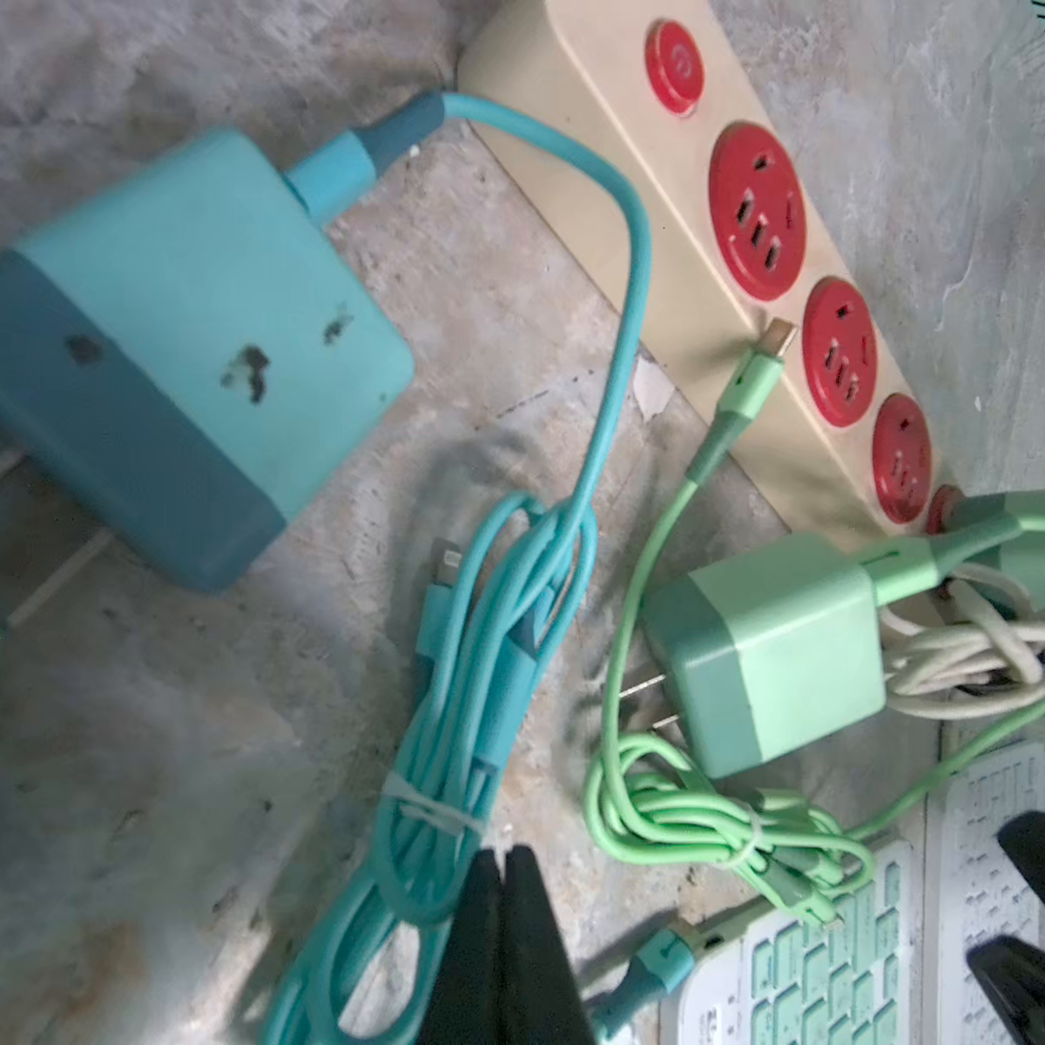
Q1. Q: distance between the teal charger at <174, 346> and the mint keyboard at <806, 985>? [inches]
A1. 9.7

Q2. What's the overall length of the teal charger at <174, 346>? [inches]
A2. 2.5

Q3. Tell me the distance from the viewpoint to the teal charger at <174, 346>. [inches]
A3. 2.8

